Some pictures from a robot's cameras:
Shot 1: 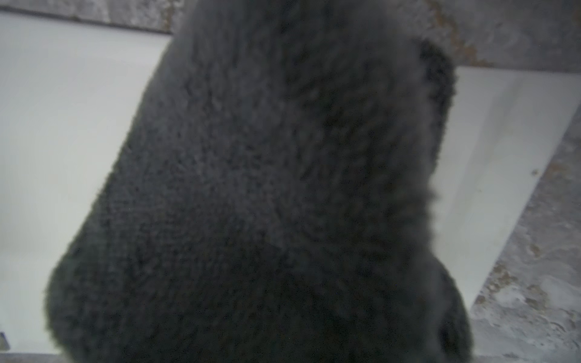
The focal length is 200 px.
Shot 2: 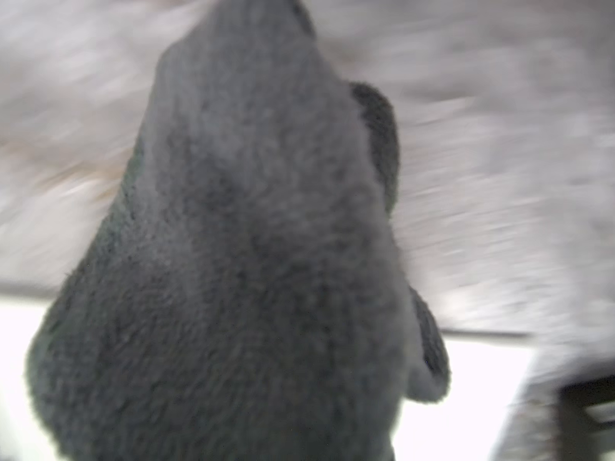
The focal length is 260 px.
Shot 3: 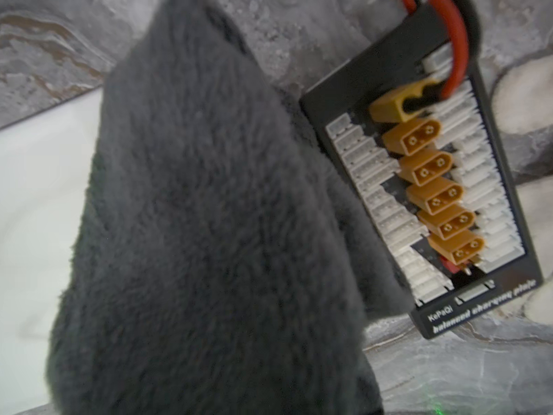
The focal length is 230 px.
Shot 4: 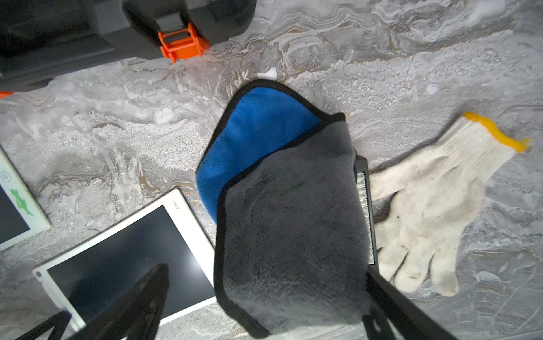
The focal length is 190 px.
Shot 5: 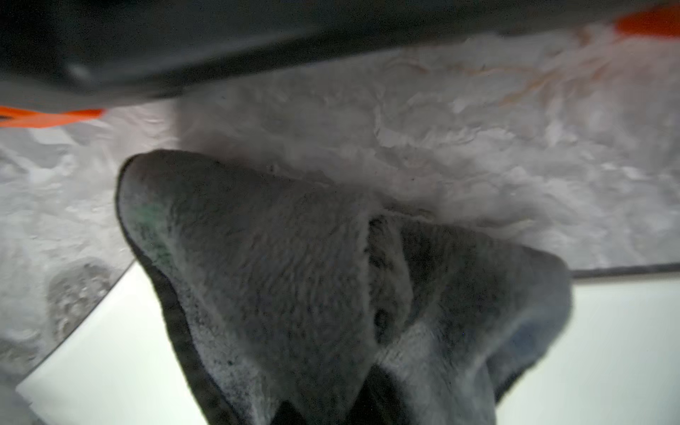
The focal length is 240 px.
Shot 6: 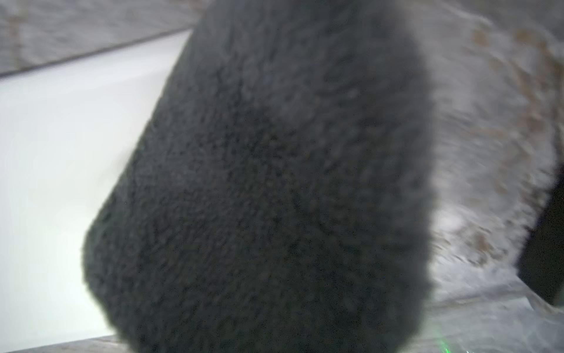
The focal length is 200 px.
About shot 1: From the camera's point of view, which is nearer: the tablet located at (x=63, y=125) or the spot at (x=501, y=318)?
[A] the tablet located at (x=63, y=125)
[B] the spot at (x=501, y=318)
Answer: A
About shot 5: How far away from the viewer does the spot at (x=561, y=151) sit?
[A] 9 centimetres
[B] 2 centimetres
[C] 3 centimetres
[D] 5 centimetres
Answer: A
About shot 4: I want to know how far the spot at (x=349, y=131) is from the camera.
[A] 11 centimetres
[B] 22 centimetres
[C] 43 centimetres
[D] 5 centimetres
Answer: B
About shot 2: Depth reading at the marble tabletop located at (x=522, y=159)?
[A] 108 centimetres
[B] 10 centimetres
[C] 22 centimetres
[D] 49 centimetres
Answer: B
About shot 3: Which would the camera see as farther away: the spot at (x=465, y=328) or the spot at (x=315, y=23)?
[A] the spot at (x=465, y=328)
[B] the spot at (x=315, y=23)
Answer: A
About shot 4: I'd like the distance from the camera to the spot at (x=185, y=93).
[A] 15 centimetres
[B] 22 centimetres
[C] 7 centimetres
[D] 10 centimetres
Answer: B
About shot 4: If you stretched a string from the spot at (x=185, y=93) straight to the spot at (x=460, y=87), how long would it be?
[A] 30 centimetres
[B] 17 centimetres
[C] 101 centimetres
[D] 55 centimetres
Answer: A
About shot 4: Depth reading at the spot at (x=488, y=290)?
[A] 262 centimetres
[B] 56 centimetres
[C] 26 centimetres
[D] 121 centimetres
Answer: C
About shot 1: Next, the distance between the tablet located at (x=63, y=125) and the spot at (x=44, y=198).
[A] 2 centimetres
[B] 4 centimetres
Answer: B
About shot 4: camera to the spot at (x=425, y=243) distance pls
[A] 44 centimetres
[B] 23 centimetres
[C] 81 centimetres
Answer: B
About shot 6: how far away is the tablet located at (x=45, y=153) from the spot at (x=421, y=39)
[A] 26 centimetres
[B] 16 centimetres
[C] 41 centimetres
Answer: B
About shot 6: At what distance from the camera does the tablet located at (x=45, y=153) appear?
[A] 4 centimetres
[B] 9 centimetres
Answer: B
